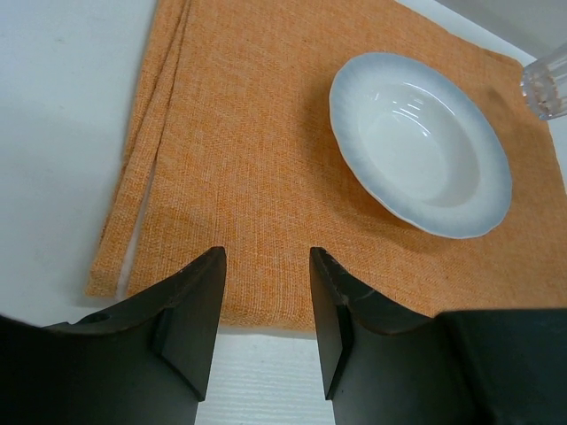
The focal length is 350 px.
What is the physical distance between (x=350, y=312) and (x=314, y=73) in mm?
279

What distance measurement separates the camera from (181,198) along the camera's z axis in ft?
0.683

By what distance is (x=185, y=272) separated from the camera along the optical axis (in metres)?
0.111

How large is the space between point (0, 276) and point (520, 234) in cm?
42.3

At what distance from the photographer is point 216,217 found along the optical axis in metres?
0.215

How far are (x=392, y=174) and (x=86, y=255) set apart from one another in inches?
9.20

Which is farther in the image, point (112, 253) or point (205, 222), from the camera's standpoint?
point (205, 222)

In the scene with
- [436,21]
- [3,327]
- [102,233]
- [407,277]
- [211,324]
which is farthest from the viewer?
[436,21]

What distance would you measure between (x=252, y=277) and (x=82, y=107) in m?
0.157

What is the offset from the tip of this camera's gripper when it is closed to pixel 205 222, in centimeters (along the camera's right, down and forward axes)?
(-4.3, -1.3, 5.9)

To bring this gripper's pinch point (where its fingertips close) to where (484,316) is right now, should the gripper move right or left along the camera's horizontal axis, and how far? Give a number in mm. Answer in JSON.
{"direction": "right", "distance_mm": 26}

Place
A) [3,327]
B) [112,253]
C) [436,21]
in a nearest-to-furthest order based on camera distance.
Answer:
1. [3,327]
2. [112,253]
3. [436,21]

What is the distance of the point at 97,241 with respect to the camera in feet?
0.653

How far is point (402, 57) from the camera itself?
0.320 m

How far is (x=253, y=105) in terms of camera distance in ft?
0.874

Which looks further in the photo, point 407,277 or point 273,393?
point 407,277

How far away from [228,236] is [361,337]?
159mm

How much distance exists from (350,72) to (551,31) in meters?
0.485

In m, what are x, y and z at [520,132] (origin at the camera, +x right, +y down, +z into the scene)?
(0.285, -0.103, 0.416)

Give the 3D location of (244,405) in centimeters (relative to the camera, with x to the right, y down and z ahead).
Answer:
(-2.4, 10.9, 19.9)

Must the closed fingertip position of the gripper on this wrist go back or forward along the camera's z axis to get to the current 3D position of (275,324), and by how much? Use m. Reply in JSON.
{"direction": "forward", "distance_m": 0.060}

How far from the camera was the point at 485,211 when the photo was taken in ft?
0.918

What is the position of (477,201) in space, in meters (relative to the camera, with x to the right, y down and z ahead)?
(0.160, -0.013, 0.287)

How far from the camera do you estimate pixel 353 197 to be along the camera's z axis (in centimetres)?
27.6

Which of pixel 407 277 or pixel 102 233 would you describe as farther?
pixel 407 277

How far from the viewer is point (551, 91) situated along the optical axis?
35.1 centimetres

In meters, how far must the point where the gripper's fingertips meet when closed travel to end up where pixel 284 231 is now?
0.086
